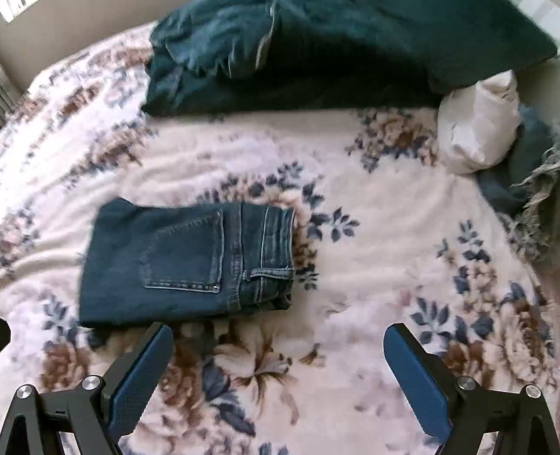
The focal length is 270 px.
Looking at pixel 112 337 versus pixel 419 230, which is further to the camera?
pixel 419 230

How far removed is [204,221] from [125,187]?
0.676ft

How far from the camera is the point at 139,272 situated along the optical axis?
32.9cm

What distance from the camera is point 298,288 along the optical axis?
0.35 metres

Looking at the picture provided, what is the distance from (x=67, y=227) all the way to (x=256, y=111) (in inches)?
17.29

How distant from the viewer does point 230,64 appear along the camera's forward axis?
438 millimetres

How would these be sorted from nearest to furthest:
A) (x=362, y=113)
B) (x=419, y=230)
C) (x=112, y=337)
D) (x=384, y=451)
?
(x=384, y=451) < (x=112, y=337) < (x=419, y=230) < (x=362, y=113)

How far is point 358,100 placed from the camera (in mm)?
513

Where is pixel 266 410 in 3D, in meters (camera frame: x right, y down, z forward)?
(-0.016, 0.222, 0.274)

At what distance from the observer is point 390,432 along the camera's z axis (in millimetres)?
252

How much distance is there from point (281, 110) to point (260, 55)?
12.8 cm

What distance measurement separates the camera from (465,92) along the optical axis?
42.2 centimetres

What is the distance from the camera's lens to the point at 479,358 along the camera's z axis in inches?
11.49

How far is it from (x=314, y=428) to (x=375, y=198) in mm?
353

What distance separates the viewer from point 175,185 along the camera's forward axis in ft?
1.43

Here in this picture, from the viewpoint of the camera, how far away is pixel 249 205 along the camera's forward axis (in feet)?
1.19

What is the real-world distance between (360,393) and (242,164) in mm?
393

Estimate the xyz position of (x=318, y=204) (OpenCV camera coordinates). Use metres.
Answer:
(0.059, -0.035, 0.413)

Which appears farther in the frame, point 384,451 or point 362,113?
point 362,113

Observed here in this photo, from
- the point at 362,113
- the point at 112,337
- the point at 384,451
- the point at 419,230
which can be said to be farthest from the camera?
the point at 362,113

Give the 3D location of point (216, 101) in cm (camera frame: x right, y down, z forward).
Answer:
(-12.7, -25.7, 49.4)

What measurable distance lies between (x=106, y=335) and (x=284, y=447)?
289 millimetres

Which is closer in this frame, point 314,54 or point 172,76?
point 314,54
